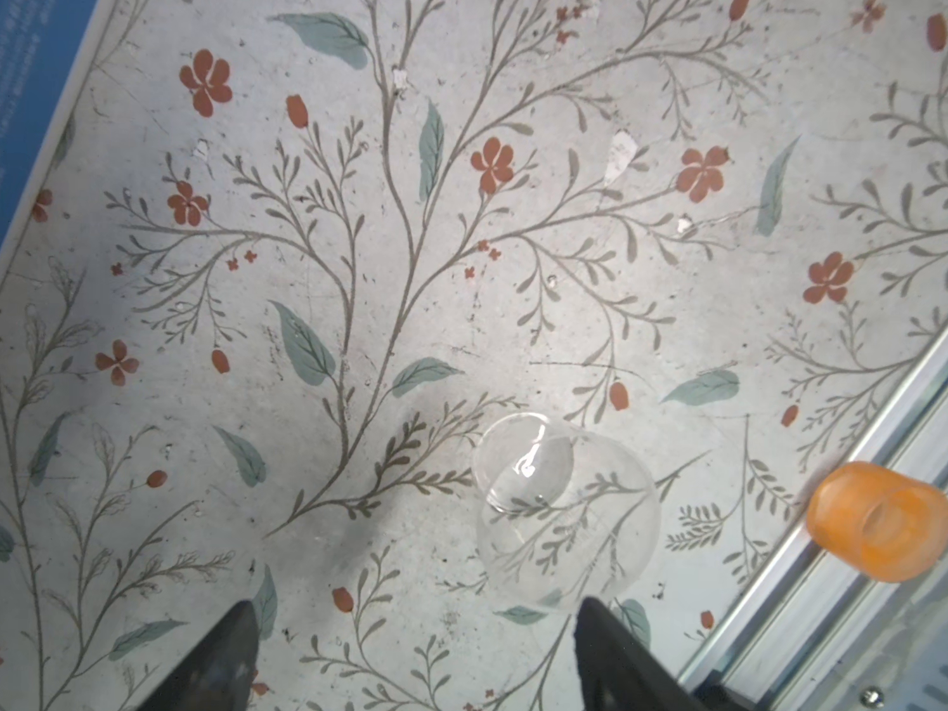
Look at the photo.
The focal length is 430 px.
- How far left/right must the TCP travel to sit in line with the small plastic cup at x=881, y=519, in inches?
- Looks like 7.2 inches to the right.
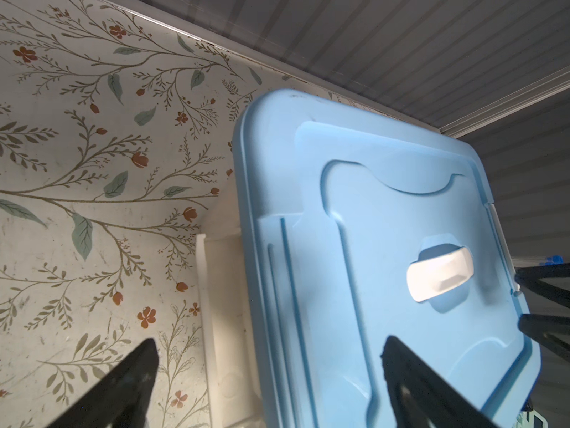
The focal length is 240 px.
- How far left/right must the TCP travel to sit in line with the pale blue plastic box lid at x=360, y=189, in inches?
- Looks like 2.4 inches to the right.
